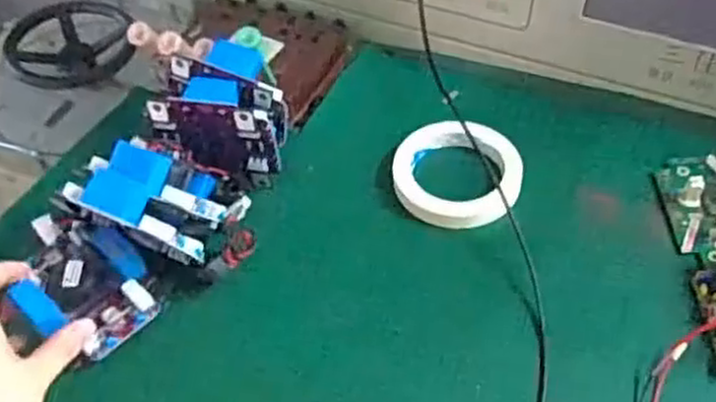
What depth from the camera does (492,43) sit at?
690 mm

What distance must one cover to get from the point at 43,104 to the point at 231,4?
0.37 meters

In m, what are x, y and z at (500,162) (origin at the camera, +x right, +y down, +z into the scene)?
(0.116, -0.032, 0.613)

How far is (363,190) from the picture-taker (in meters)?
0.63

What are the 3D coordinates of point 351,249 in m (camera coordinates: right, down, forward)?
(-0.005, 0.039, 0.599)

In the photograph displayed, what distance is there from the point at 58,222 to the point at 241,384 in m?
0.18

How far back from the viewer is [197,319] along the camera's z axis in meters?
0.58

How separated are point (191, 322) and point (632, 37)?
0.43 metres

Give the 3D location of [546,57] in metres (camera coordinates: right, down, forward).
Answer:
(0.169, -0.128, 0.676)

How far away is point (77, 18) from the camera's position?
1039 mm

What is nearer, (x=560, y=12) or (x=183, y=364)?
(x=183, y=364)

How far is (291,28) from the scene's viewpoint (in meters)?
0.73

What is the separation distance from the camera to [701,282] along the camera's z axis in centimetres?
53.3

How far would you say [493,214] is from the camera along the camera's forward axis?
0.58m

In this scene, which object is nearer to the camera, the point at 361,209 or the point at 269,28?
the point at 361,209

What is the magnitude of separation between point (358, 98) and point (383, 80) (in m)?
0.03

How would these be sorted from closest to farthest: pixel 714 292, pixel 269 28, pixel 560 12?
pixel 714 292
pixel 560 12
pixel 269 28

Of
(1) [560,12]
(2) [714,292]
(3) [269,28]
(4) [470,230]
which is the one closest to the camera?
(2) [714,292]

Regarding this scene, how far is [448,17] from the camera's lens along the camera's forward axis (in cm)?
69.5

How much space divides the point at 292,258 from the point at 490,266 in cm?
15.4

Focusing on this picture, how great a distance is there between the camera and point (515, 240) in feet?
1.85

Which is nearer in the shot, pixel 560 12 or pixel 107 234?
pixel 107 234

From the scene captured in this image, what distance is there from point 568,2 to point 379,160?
0.21 metres
